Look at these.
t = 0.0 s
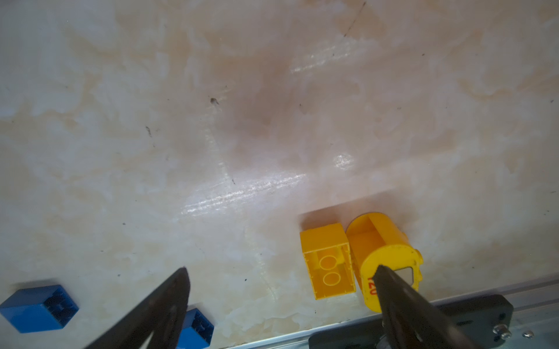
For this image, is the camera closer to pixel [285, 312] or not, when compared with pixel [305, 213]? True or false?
False
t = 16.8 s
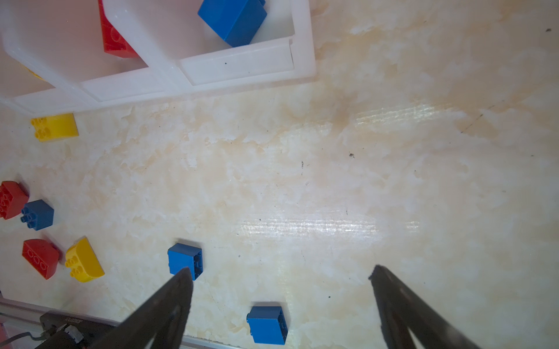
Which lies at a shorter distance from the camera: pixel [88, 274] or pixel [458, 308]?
pixel [458, 308]
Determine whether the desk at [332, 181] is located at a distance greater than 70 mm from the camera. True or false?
True
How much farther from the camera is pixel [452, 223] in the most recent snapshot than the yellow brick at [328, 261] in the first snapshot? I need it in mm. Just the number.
23
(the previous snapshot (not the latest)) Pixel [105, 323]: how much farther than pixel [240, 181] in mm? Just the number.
53
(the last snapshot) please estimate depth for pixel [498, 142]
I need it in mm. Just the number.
145
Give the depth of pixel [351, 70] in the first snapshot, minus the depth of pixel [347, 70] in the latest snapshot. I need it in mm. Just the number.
-52
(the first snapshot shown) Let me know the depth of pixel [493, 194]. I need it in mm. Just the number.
147
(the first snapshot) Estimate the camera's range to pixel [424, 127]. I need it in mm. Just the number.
126
